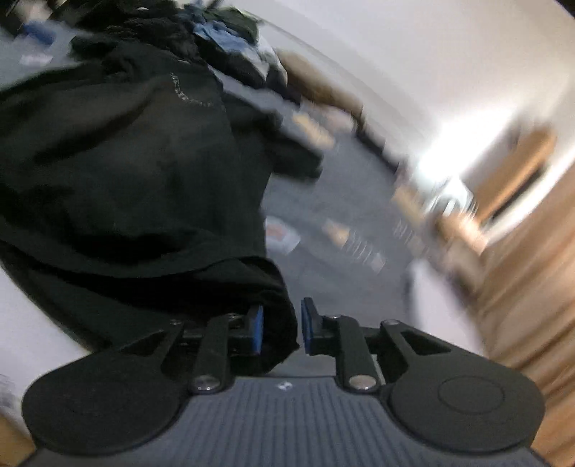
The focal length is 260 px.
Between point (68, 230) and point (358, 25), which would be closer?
point (68, 230)

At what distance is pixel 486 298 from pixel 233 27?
1.91 meters

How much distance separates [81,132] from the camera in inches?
8.59

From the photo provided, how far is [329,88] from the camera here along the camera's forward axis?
4.591 ft

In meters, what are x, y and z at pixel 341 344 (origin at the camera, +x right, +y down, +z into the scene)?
(0.018, 0.032, 0.079)

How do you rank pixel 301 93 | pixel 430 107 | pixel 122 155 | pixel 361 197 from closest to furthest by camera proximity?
pixel 122 155
pixel 361 197
pixel 301 93
pixel 430 107

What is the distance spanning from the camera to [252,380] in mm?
61

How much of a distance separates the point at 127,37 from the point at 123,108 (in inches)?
17.70

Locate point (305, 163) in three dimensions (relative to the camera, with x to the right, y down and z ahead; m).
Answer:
(0.041, -0.149, 0.492)

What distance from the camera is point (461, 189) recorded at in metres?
1.61

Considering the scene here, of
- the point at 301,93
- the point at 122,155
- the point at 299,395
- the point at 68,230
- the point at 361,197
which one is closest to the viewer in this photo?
the point at 299,395

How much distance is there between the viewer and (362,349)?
0.243 ft

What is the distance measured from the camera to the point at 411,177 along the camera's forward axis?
186.8 centimetres

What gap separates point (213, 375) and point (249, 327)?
37 millimetres

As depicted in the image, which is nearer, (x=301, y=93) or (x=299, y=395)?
(x=299, y=395)

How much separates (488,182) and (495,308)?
105.9 centimetres

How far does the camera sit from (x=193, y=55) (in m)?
0.66

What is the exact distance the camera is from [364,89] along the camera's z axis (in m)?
1.61

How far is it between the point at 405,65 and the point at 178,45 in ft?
5.35

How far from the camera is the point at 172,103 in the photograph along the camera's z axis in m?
0.37

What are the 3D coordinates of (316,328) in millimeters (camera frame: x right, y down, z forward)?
(12, 33, 99)

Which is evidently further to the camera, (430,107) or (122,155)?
(430,107)

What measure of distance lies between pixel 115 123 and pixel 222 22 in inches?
35.68
